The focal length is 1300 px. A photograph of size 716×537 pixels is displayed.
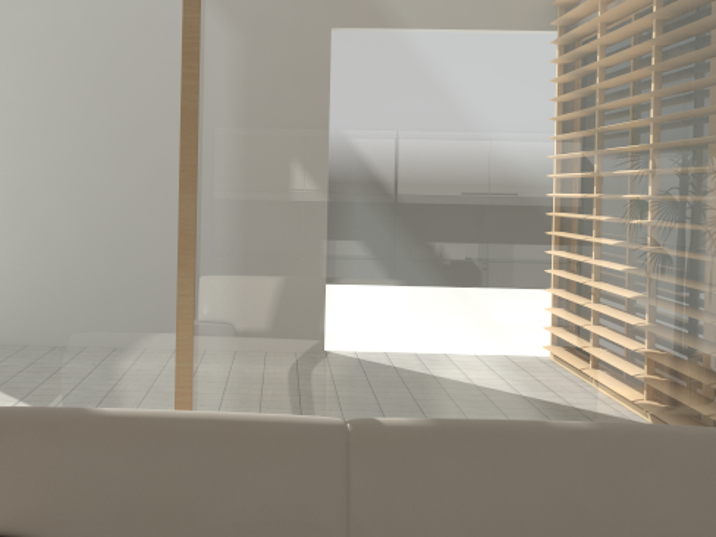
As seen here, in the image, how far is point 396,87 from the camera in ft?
12.2

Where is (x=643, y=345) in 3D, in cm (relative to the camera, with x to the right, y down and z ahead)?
(80, 21, 379)

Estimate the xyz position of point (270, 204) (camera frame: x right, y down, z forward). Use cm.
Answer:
(-25, -18, 370)

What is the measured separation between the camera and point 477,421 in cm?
300

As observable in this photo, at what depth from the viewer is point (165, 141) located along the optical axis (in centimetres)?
370

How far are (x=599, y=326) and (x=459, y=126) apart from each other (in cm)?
69

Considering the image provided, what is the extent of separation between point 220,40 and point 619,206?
1222 millimetres

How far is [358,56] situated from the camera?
369 centimetres

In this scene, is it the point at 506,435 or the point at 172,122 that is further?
the point at 172,122

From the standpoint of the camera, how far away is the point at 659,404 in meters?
3.80

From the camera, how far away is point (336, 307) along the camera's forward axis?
3.73 meters

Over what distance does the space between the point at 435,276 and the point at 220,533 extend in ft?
3.87

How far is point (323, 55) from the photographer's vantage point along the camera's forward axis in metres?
3.69

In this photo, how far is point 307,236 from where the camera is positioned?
12.2 feet

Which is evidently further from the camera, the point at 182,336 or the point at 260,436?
the point at 182,336

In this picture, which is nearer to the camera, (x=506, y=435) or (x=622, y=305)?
(x=506, y=435)

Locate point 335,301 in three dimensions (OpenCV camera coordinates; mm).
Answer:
(-66, 93, 3730)

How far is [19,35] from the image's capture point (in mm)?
3658

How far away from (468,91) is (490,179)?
0.84 feet

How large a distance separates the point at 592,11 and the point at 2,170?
174 centimetres

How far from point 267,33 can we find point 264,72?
0.11 metres
